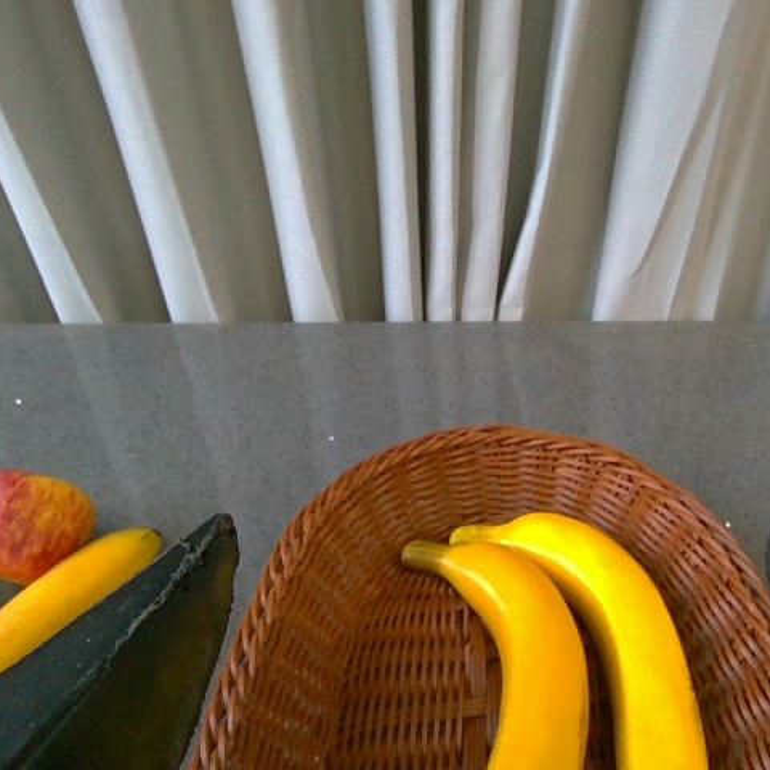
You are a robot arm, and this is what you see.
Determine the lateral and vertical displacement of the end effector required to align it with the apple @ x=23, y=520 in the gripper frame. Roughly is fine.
left by 25cm, down by 17cm

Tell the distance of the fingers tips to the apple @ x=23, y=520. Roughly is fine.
36cm

